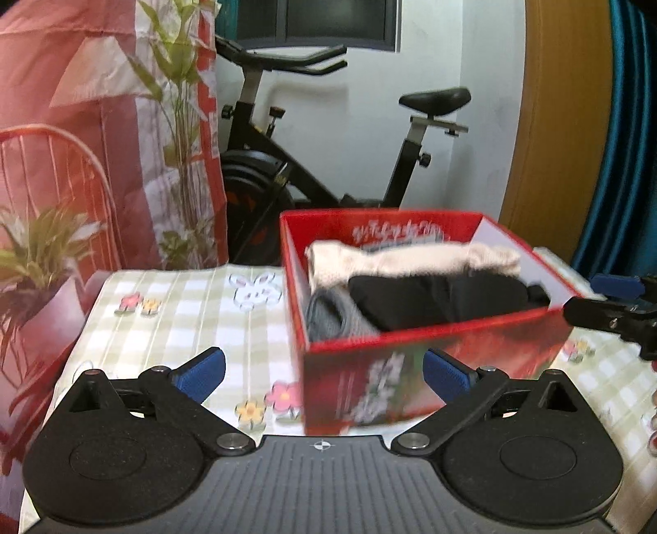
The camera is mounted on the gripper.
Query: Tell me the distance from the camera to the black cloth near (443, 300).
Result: Roughly 28.8 cm.
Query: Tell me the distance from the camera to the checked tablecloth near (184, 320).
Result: Roughly 38.9 cm.
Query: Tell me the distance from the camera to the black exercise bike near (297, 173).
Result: Roughly 103.8 cm.
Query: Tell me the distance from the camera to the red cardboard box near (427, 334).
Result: Roughly 20.3 cm.
